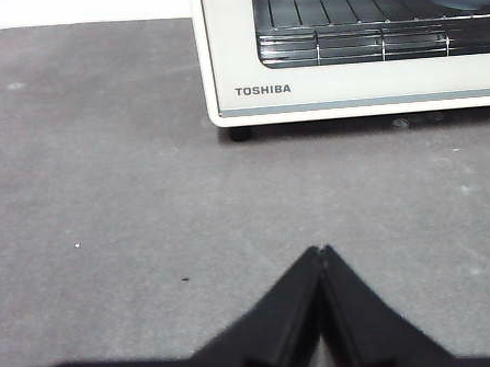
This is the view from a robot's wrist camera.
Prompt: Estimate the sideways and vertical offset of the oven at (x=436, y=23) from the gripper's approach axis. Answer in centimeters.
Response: right: 8.4; up: 3.8

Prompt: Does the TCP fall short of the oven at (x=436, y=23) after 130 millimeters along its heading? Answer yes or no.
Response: yes

